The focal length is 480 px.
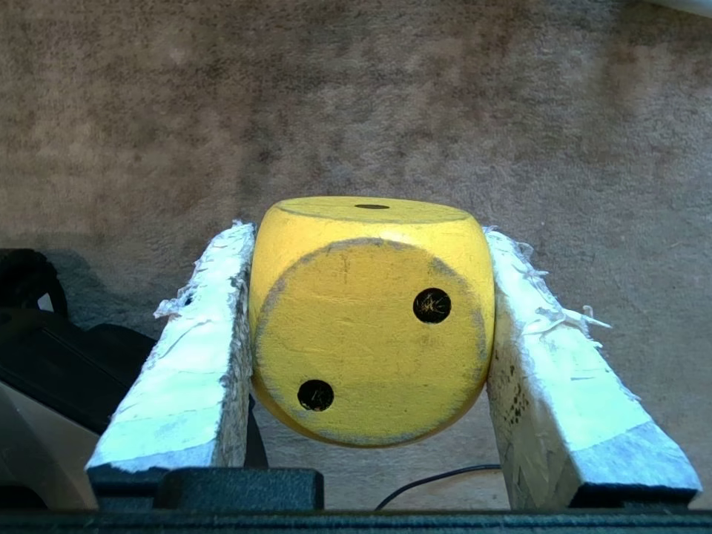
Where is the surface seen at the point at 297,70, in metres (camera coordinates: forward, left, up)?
(0.449, 0.055, 0.184)

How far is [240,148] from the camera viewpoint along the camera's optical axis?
0.471 metres

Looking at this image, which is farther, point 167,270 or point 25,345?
point 167,270

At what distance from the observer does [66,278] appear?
0.513m

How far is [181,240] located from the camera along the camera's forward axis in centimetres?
50.2

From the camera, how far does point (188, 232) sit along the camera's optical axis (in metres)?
0.499

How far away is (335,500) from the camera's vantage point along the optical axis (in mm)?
660

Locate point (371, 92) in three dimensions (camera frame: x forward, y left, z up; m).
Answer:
(0.458, -0.014, 0.165)

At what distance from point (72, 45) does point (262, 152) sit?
20.1 cm

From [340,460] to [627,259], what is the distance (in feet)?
1.368

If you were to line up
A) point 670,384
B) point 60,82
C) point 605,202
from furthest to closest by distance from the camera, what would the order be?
point 670,384 → point 605,202 → point 60,82

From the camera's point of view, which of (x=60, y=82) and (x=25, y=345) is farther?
(x=60, y=82)

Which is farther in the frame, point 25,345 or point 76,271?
point 76,271

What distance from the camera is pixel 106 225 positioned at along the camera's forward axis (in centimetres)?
49.3

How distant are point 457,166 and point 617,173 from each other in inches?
6.31

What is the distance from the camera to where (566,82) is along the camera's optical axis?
1.518 feet

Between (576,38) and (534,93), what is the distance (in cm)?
5.7

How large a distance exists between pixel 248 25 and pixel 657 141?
40.7cm

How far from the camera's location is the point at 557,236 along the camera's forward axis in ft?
1.692

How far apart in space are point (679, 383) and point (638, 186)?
25.8 centimetres

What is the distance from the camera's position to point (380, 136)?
47.2 centimetres

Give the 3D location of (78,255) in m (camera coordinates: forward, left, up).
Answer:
(0.504, 0.303, 0.012)

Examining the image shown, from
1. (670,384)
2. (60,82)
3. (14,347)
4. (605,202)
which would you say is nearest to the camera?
(14,347)
